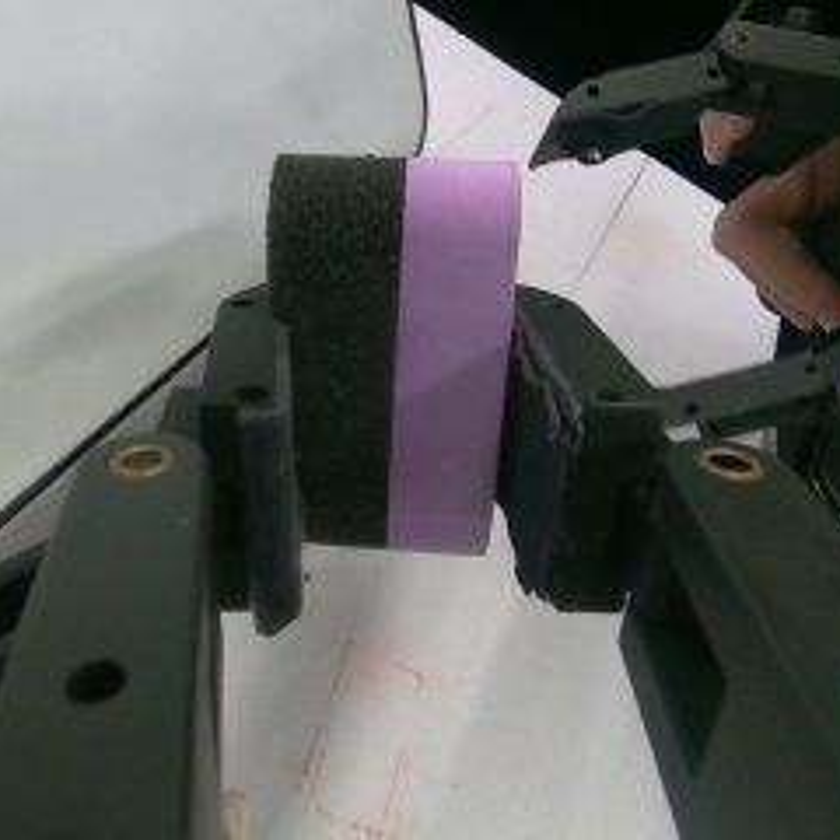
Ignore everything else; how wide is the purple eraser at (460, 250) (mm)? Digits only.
15
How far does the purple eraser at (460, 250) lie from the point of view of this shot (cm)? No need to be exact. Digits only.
10
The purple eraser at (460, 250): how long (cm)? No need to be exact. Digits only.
5
